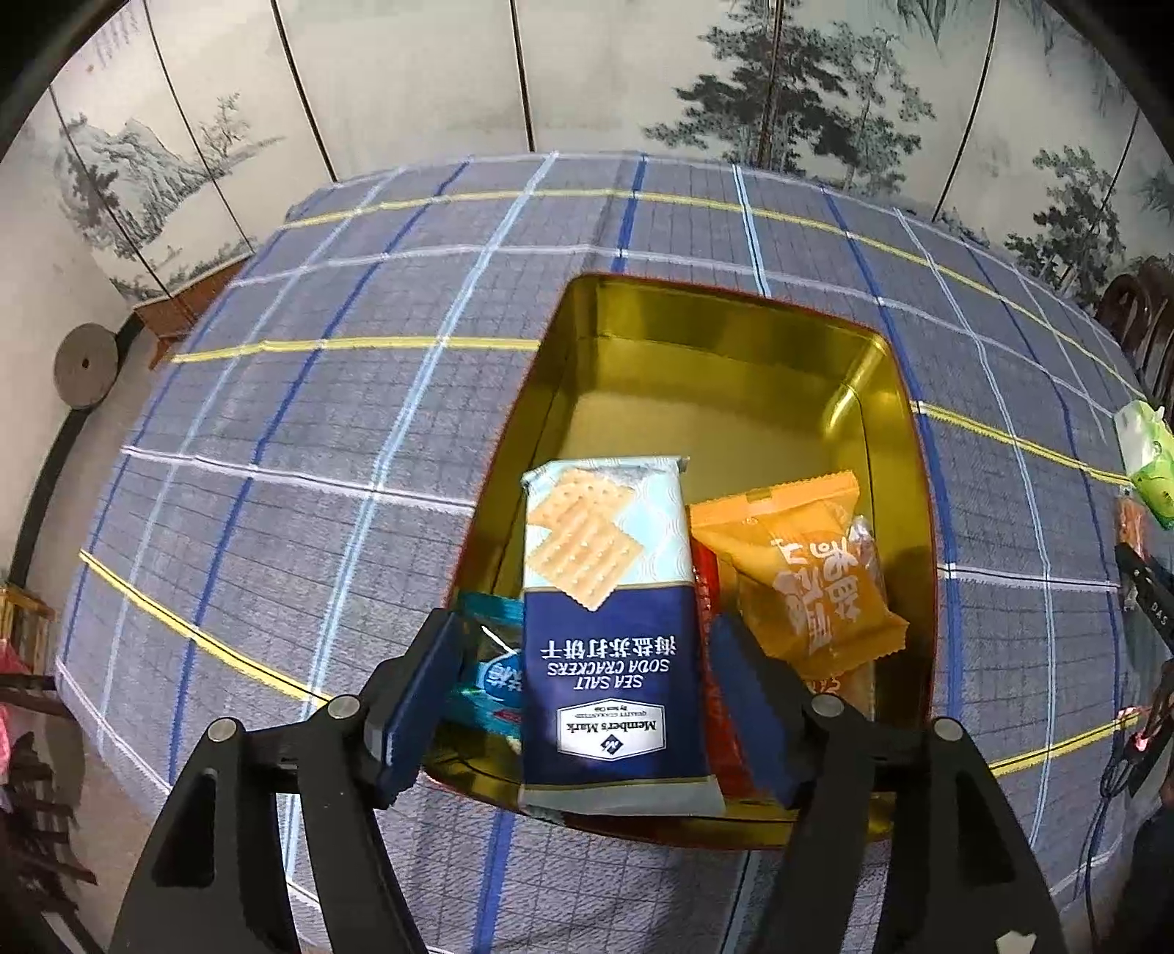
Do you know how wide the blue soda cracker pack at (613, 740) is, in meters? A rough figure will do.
Roughly 0.05 m.
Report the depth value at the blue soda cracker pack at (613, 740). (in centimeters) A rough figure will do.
That's 11 cm.
